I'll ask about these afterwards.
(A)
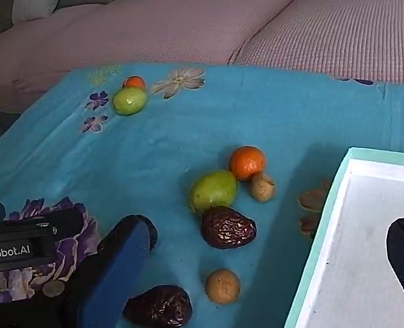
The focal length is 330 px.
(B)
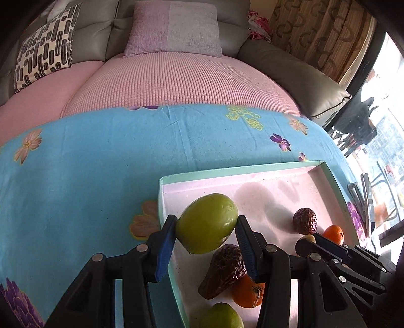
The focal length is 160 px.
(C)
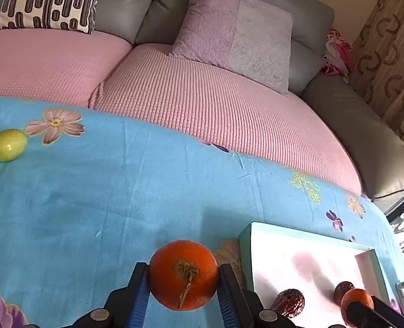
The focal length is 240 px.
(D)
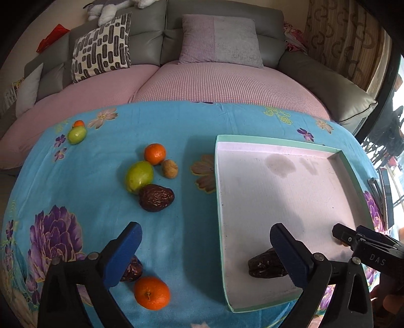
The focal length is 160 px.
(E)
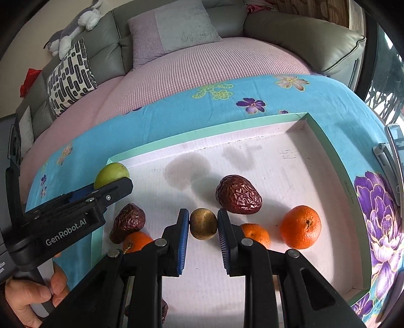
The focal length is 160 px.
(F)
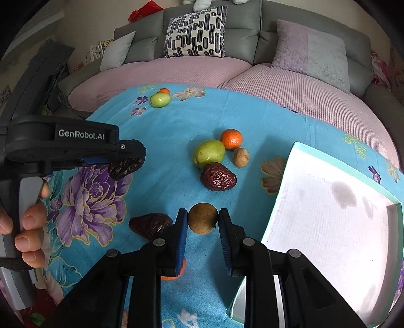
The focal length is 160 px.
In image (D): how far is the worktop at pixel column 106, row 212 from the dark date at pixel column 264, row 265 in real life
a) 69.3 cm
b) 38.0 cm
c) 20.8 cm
c)
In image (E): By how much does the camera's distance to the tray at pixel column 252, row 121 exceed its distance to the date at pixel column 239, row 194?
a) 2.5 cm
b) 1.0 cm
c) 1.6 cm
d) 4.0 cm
d)
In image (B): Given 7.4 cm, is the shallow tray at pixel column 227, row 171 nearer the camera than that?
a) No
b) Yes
a)
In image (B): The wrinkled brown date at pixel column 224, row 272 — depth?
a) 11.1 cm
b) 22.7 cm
a)
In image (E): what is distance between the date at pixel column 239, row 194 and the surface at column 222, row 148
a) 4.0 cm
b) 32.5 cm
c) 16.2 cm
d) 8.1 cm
d)
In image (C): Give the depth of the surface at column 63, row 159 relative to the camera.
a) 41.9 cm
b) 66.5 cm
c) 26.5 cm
c)
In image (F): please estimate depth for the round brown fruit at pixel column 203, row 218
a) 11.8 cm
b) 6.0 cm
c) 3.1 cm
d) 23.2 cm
a)
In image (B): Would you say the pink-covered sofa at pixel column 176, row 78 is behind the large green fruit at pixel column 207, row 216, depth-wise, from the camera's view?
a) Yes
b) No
a)
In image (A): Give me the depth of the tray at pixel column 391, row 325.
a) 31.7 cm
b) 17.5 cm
b)
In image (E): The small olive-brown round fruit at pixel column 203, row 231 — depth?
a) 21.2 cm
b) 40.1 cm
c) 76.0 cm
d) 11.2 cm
d)
